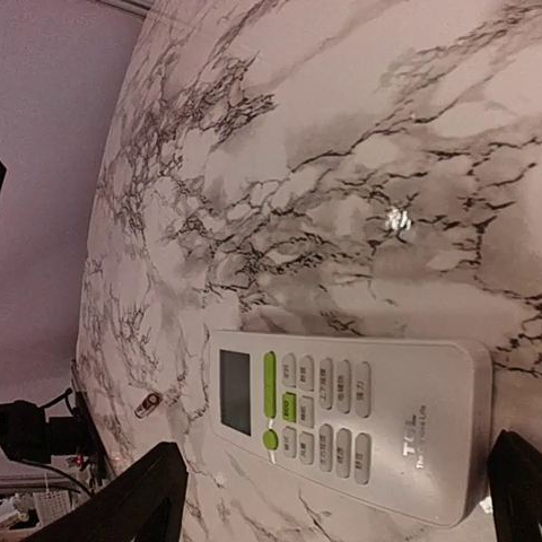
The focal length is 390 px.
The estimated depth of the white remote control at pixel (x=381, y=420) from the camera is 0.11m.
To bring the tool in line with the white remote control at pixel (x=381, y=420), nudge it right.
